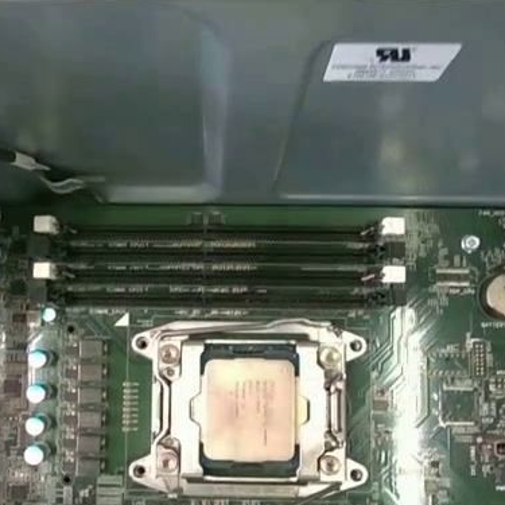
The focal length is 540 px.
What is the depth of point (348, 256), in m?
0.235
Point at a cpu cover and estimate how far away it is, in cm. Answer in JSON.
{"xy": [326, 403], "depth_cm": 22.7}
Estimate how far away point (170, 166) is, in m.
0.205
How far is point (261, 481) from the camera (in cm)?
22.5
